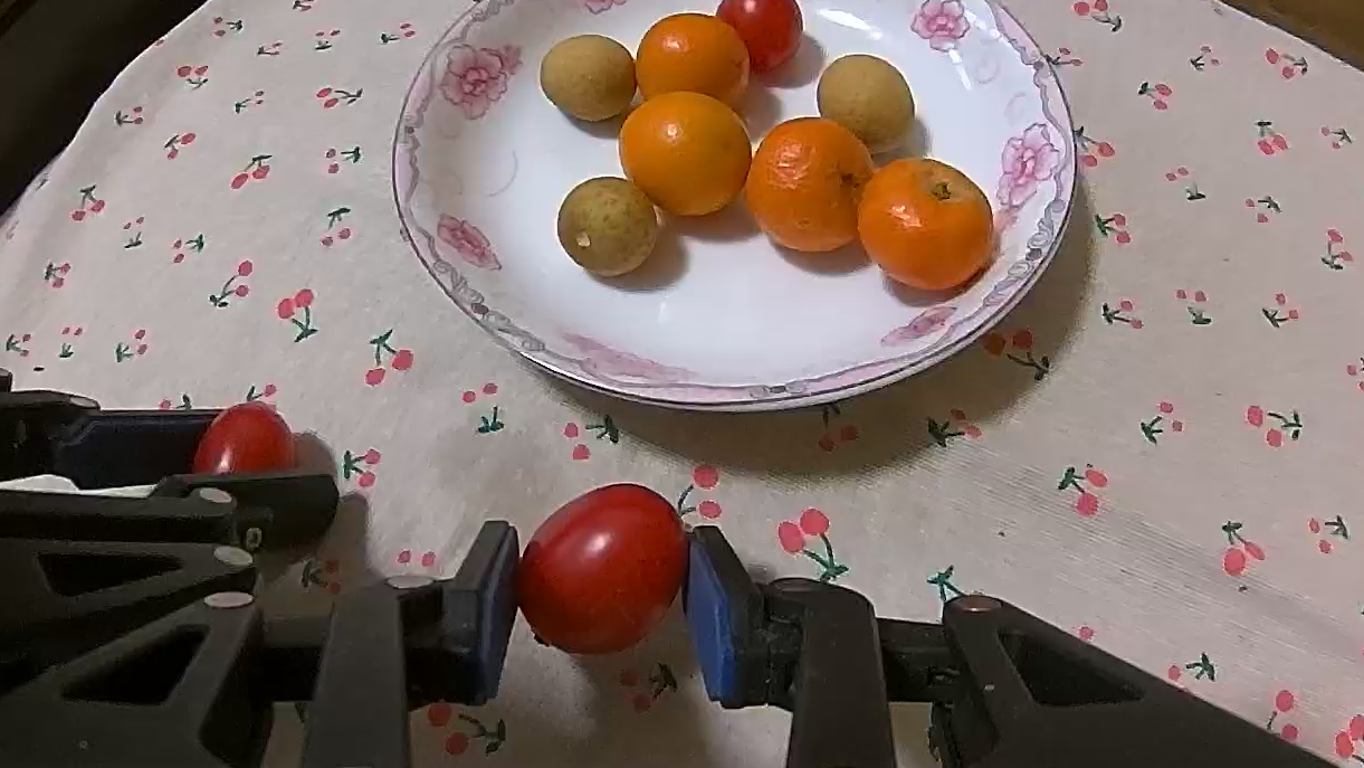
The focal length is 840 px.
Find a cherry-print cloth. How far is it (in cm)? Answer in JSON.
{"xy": [1211, 449], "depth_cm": 17.0}
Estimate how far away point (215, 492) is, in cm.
15.6
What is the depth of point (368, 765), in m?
0.061
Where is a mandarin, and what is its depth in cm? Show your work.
Pixel: (808, 171)
Edge pixels: (790, 248), (823, 119)
Span in pixels = sqrt((823 - 790)**2 + (248 - 119)**2) = 133 px
Physical span ~ 3.3 cm
Depth = focal length * physical span / span in pixels = 840 * 3.3 / 133 = 20.8 cm
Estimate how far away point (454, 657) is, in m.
0.097
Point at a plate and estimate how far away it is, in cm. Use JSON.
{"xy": [721, 323], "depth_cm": 20.7}
